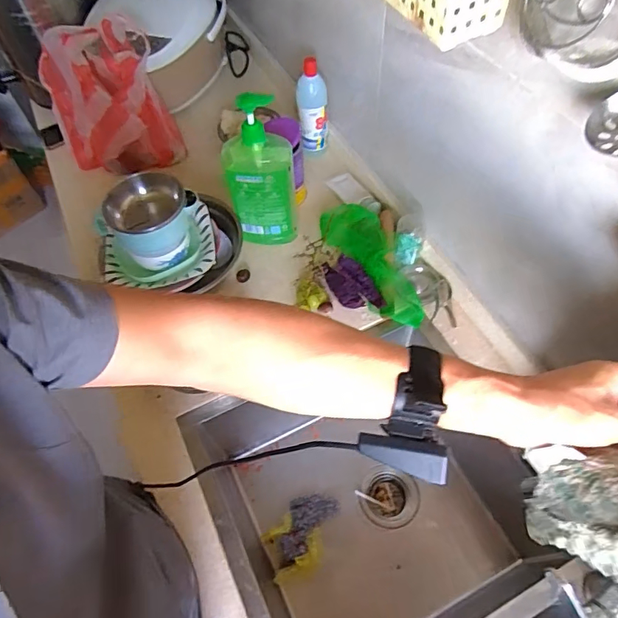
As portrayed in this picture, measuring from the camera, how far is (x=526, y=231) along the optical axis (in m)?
0.64

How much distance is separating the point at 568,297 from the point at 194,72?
94.0 cm

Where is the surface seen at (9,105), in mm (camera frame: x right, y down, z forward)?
(-1304, -886, 2029)

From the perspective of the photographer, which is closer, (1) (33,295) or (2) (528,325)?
(1) (33,295)

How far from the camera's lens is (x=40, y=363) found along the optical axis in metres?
0.27

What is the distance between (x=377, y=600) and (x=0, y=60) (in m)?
1.40

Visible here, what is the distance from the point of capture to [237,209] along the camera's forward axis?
0.82 m

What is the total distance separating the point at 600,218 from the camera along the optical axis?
1.660ft

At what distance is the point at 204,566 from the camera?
0.61 m

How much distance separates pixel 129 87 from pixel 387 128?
512 millimetres

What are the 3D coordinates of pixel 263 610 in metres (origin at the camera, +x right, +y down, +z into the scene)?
(-0.057, 0.382, 0.588)

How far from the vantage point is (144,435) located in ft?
2.37

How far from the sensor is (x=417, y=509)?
837mm

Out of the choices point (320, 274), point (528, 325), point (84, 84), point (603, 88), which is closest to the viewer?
point (603, 88)

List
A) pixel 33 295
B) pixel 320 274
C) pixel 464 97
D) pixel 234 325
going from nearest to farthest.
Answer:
pixel 33 295
pixel 234 325
pixel 464 97
pixel 320 274

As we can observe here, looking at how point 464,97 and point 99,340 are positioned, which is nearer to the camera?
point 99,340

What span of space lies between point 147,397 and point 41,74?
2.279ft

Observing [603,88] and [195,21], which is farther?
[195,21]

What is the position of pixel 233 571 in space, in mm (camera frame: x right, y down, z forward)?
(-99, 345, 610)

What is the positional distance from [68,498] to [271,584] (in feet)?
1.89

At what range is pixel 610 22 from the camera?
0.38m

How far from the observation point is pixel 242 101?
2.220 feet

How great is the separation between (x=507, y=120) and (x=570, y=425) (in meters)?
0.40
